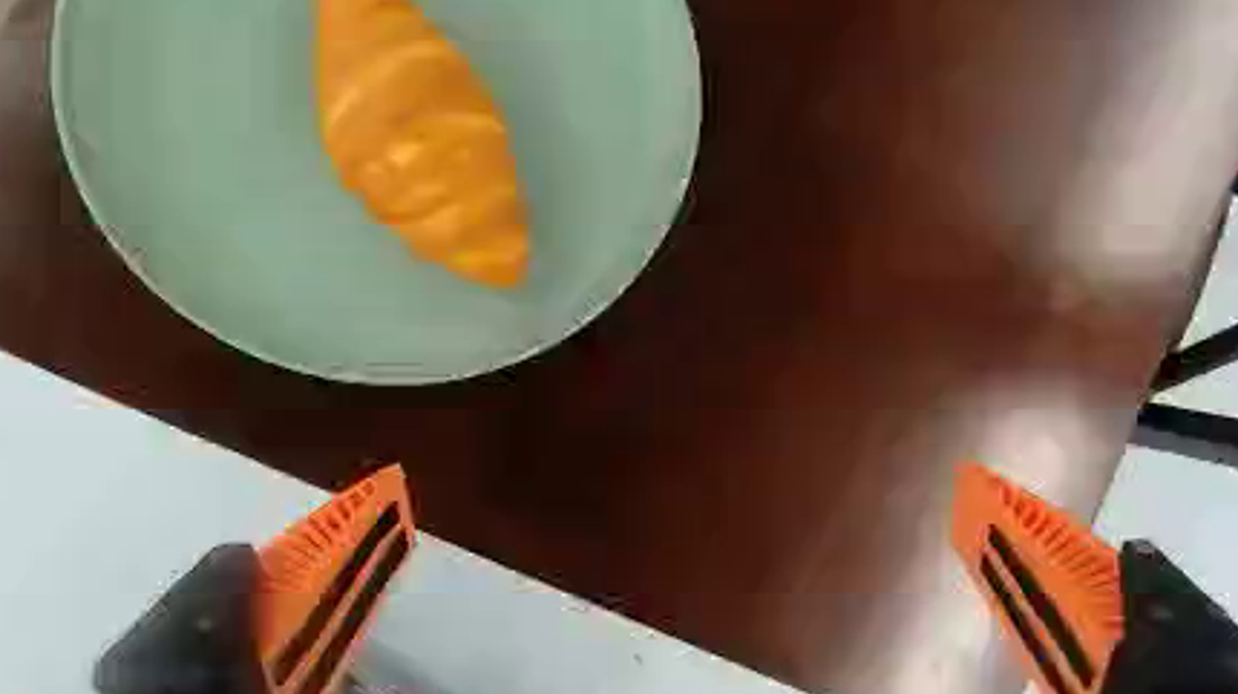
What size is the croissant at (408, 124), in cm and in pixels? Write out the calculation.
Actual size: about 12.2 cm
Opposite edges: (315, 20), (528, 258)
Size in pixels = sqrt((528 - 315)^2 + (258 - 20)^2) = 319 px
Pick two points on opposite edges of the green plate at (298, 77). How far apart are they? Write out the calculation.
Actual size: about 25.5 cm
Opposite edges: (53, 77), (698, 77)
Size in pixels = 698 - 53 = 645 px
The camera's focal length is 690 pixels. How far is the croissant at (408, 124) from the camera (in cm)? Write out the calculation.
Depth = focal length * actual size / size in pixels = 690 * 12.2 / 319 = 26.4 cm
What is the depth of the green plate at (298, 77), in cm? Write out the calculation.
Depth = focal length * actual size / size in pixels = 690 * 25.5 / 645 = 27.3 cm
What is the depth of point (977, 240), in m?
0.355
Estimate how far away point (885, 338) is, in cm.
34.6
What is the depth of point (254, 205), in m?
0.284
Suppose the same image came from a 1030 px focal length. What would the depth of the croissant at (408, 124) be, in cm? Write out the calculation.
Depth = focal length * actual size / size in pixels = 1030 * 12.2 / 319 = 39.4 cm
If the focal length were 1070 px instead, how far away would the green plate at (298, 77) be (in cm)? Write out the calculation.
Depth = focal length * actual size / size in pixels = 1070 * 25.5 / 645 = 42.3 cm
